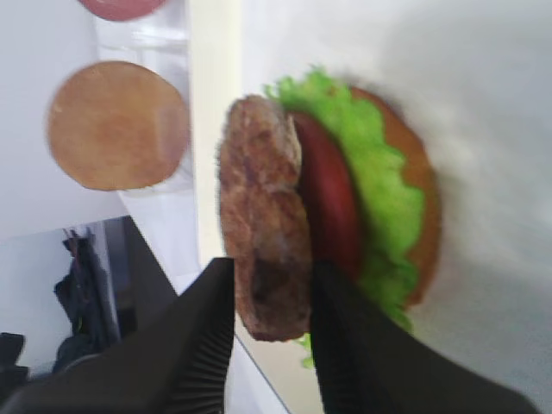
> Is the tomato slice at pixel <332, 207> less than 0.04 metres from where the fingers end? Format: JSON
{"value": true}
